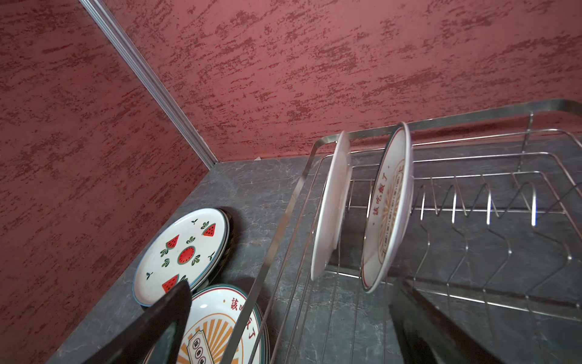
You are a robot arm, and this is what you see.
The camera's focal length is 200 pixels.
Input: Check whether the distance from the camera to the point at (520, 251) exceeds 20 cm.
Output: yes
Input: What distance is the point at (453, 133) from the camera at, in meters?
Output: ~0.397 m
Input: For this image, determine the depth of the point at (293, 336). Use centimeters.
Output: ~26.8 cm
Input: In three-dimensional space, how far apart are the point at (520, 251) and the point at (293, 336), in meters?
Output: ~0.289 m
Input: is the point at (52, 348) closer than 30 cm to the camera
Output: no
